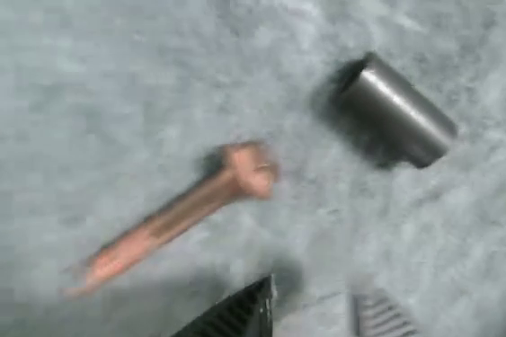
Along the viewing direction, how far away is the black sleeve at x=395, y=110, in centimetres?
11.4
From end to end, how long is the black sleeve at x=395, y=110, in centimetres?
3.9
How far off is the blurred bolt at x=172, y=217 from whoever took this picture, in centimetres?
12.8
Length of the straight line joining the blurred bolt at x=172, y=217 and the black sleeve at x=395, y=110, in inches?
2.9
